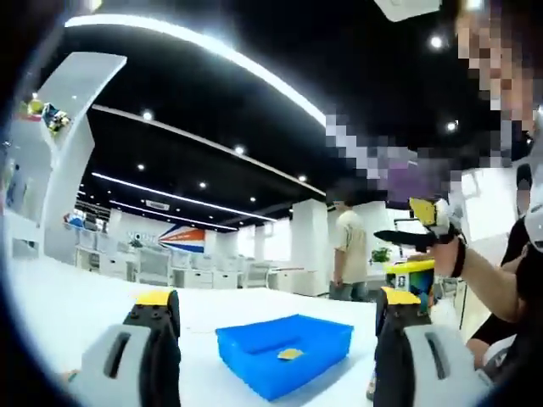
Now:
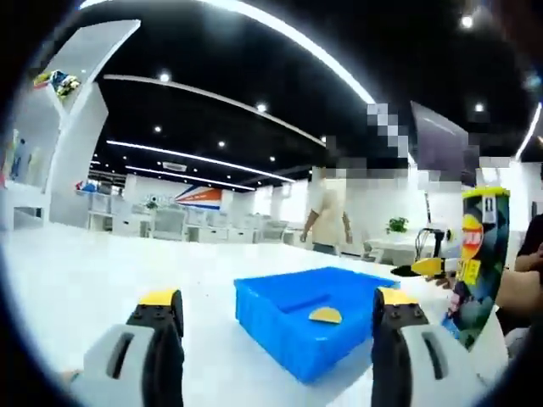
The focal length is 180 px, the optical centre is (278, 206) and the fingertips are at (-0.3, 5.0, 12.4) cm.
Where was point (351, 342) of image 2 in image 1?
[312, 372]
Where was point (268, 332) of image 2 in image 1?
[246, 367]
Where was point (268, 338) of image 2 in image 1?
[246, 372]
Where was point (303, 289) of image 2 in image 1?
[271, 335]
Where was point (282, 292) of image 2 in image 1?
[254, 339]
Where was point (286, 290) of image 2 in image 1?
[257, 336]
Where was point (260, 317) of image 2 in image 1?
[238, 357]
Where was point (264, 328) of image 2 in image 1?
[242, 364]
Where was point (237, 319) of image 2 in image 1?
[221, 357]
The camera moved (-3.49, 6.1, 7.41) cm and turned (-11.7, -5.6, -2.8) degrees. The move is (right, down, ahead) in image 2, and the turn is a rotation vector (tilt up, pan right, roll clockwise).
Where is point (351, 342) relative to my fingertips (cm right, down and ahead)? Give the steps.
Same point in image 1: (312, 372)
Lens distortion: too large to triangulate
Estimated depth ~ 15.9 cm
Right of the camera ~ 9.0 cm
Down from the camera ~ 16.6 cm
From the fingertips = (right, down, depth) - fingertips = (9.0, 16.6, 15.9) - (-0.3, 5.0, 12.4) = (9.3, 11.6, 3.5) cm
Between the fingers? no
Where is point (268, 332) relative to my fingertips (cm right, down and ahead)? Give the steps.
Same point in image 1: (246, 367)
Lens distortion: too large to triangulate
Estimated depth ~ 16.7 cm
Right of the camera ~ -1.1 cm
Down from the camera ~ 14.3 cm
From the fingertips = (right, down, depth) - fingertips = (-1.1, 14.3, 16.7) - (-0.3, 5.0, 12.4) = (-0.8, 9.3, 4.3) cm
Between the fingers? no
